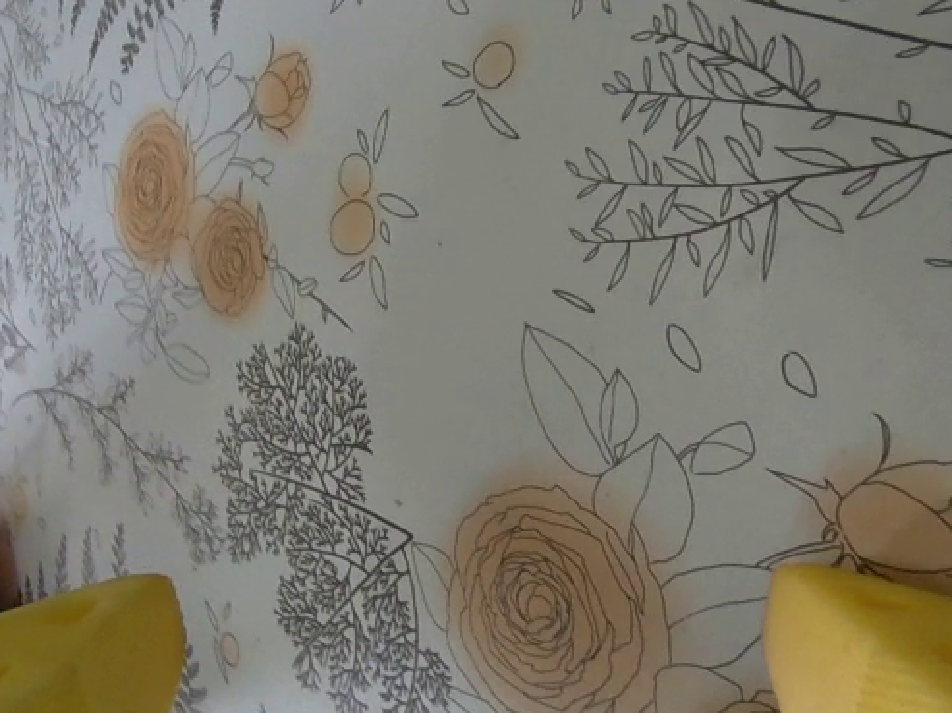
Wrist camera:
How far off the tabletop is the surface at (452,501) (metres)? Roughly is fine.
0.00 m.
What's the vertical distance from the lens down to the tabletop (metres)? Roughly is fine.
0.10 m.
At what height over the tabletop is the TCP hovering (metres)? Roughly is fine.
0.03 m.
